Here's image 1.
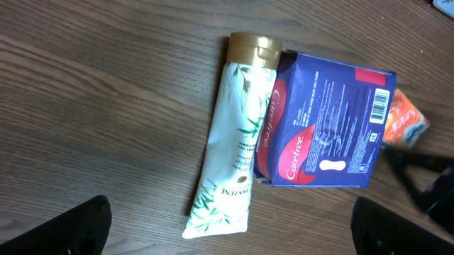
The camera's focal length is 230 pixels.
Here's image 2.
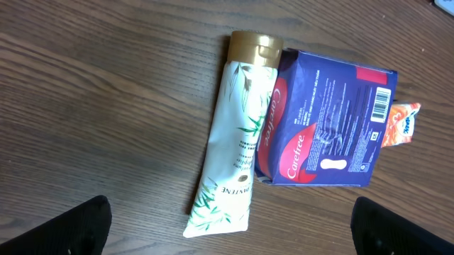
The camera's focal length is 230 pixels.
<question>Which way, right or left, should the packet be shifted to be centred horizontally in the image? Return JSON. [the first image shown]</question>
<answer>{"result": "left"}</answer>
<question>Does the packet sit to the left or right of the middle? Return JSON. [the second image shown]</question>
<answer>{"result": "right"}</answer>
